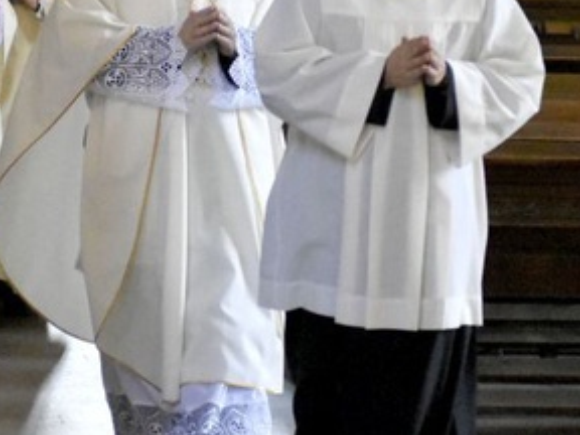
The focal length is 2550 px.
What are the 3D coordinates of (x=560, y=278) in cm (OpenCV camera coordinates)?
(82, 18, 775)

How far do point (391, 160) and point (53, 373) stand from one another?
355 cm

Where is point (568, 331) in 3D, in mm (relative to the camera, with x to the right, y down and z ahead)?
(1023, 417, 9429)

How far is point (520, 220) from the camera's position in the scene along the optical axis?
305 inches

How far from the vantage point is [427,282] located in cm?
570

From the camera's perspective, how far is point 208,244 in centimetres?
675

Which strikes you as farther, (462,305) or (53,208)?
(53,208)

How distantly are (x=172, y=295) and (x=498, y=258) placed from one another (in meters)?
1.40

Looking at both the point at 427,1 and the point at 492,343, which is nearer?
the point at 427,1

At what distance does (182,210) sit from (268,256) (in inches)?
30.8

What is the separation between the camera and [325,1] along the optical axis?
589 cm

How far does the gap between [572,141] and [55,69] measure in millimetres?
1867

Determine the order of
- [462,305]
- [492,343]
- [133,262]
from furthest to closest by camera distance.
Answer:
[492,343], [133,262], [462,305]

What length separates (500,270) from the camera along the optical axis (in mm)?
7703

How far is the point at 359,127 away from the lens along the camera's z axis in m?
5.73

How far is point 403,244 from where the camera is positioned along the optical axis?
225 inches

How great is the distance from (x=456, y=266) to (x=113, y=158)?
1.40 meters

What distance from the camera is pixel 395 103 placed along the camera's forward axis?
576cm

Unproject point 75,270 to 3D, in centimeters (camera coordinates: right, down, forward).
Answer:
(-62, 15, 731)

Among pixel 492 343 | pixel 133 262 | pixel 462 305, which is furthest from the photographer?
pixel 492 343

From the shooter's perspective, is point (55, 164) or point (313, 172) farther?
point (55, 164)

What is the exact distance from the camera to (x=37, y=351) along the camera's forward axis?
9.61m

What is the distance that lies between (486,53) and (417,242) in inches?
18.9
